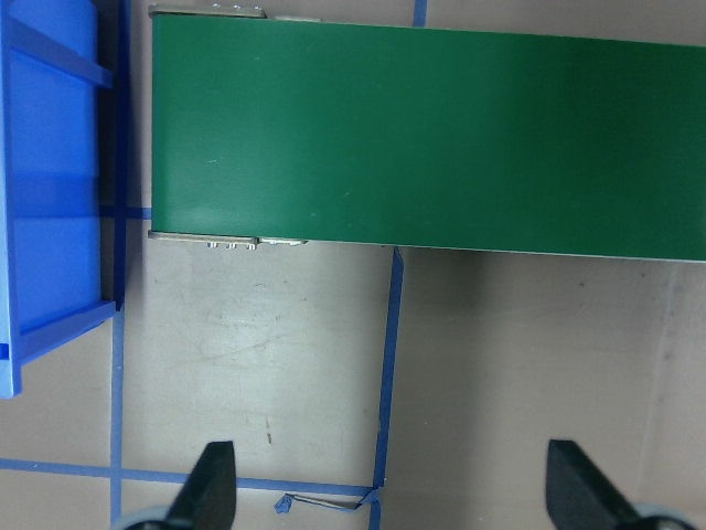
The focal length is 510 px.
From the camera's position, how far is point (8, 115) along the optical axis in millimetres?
295

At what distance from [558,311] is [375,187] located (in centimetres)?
20.5

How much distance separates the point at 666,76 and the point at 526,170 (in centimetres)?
11.5

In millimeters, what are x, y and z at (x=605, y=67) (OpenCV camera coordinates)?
(173, -138, 354)

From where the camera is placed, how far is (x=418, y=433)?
18.10 inches

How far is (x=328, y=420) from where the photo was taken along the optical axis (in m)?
0.46

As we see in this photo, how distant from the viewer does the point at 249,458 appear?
463 mm

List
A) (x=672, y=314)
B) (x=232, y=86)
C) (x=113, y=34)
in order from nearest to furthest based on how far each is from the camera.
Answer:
(x=232, y=86) < (x=113, y=34) < (x=672, y=314)

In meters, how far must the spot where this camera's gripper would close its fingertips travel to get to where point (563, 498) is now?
0.05

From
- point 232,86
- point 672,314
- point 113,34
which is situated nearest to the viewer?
point 232,86

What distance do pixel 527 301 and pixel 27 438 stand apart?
464mm

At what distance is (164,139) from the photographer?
359 millimetres

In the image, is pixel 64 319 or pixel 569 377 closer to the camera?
pixel 64 319

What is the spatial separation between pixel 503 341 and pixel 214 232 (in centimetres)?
26.1

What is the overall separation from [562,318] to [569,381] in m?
0.06

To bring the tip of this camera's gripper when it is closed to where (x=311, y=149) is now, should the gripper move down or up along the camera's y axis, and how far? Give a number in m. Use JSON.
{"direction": "up", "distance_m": 0.140}

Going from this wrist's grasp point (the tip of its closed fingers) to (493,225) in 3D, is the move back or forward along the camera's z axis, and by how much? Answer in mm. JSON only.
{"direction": "forward", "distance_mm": 206}

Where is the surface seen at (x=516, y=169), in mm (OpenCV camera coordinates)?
(114, -69, 363)

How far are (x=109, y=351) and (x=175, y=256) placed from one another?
105 millimetres

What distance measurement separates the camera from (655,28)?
0.41m

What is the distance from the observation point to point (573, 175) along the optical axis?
36.3 centimetres

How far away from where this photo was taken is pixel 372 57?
1.157 ft

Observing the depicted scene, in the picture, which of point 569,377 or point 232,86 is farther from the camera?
point 569,377

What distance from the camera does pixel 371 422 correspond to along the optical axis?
1.504 feet

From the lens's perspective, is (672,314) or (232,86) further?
(672,314)

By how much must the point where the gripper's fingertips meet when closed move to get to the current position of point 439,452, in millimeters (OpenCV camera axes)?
(63, 110, 302)

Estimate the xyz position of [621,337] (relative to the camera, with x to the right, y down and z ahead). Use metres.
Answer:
(0.233, 0.061, 0.448)
